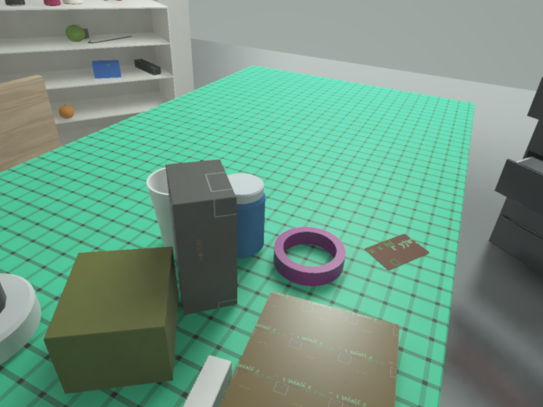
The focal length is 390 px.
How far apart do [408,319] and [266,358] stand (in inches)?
7.60

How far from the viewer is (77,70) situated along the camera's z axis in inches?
82.98

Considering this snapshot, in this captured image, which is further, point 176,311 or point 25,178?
point 25,178

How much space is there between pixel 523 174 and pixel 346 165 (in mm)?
999

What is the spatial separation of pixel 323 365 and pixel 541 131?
1.53 meters

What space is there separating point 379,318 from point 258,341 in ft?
0.53

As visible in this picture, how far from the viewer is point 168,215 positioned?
0.53 meters

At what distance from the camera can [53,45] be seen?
1.83m

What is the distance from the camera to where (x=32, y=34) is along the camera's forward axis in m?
1.95

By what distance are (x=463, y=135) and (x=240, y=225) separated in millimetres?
736

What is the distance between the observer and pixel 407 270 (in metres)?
0.56

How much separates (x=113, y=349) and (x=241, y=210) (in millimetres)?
222

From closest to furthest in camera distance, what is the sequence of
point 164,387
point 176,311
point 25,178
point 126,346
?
point 126,346 < point 164,387 < point 176,311 < point 25,178

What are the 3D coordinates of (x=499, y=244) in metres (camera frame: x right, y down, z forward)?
(1.033, 0.186, 1.765)

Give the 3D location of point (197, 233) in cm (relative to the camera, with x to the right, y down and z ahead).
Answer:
(-7.8, 3.2, 42.1)

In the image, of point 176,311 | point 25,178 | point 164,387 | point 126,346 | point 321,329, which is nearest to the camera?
point 126,346

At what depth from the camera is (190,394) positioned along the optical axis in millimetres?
373

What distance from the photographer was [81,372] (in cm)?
38.1

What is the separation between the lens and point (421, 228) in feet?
2.13

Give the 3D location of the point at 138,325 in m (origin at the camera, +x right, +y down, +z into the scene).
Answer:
(-0.121, 0.111, 0.364)

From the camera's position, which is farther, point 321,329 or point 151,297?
point 321,329

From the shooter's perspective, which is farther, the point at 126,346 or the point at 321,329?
the point at 321,329

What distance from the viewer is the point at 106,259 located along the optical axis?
0.44m
